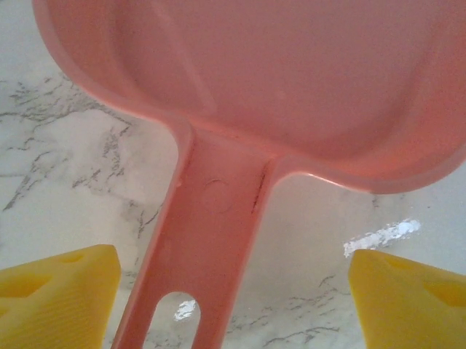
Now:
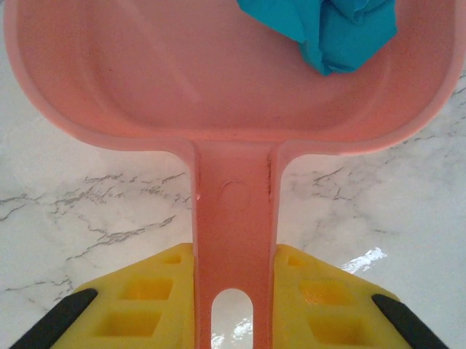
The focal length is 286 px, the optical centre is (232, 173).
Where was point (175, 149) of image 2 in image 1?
moved
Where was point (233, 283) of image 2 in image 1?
moved
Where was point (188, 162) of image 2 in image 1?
moved
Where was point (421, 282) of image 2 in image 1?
out of view
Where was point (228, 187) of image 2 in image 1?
moved
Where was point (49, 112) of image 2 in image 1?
moved
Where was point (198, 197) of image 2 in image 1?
moved
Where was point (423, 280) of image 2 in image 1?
out of view
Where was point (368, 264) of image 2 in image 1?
out of view
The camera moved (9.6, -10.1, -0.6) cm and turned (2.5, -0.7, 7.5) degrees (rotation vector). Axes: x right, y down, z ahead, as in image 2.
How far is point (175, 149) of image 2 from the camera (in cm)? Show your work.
Same point in image 1: it moved, so can't triangulate
Depth by eye: about 7.9 cm
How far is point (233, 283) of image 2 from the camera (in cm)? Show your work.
Same point in image 1: it moved, so can't triangulate
Depth by eye: about 8.6 cm
